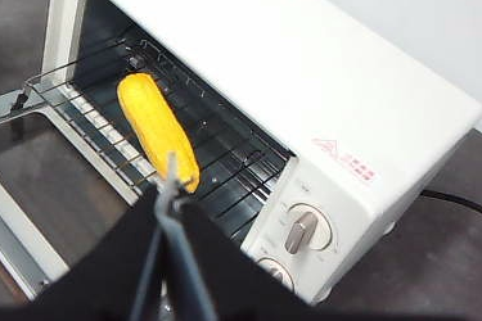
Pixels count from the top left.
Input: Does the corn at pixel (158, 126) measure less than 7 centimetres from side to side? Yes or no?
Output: yes
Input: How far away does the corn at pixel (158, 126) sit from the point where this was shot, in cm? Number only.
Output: 52.2
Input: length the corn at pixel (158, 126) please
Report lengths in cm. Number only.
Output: 12.4
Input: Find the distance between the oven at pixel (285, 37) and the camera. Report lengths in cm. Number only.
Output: 52.4
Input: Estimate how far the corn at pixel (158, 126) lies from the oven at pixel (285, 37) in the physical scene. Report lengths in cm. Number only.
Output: 14.0
